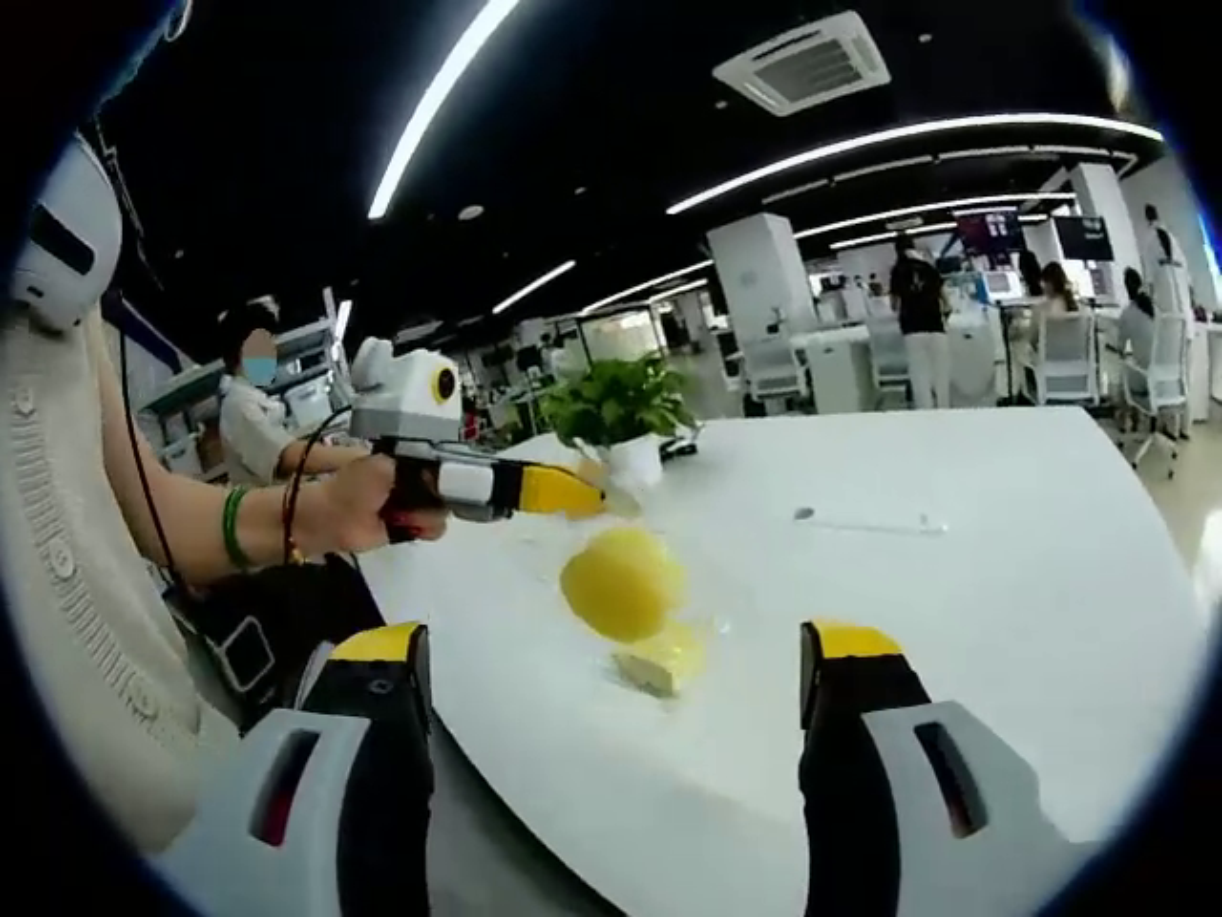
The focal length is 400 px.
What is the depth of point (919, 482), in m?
0.566
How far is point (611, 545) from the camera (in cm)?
23.7
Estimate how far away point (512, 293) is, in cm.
524.7
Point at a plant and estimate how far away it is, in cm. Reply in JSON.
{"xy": [625, 400], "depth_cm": 89.4}
